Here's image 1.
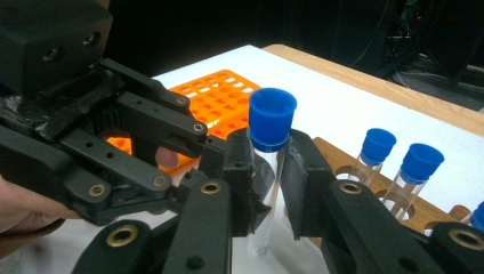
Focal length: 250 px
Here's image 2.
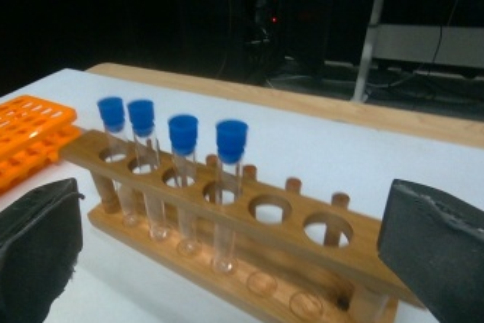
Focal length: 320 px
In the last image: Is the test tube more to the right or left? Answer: left
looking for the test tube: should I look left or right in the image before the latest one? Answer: right
